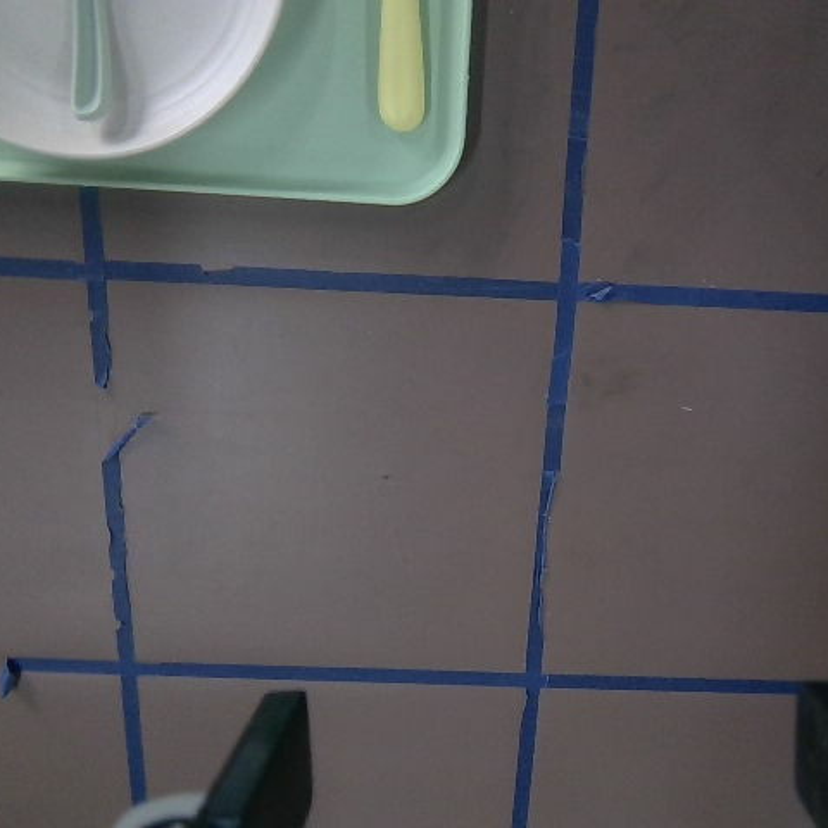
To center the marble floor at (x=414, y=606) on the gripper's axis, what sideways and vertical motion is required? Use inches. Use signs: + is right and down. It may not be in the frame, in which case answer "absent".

absent

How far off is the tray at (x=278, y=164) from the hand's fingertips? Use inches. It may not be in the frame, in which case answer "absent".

12.6

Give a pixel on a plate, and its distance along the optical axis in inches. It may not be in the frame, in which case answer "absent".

(x=192, y=61), 15.0 inches

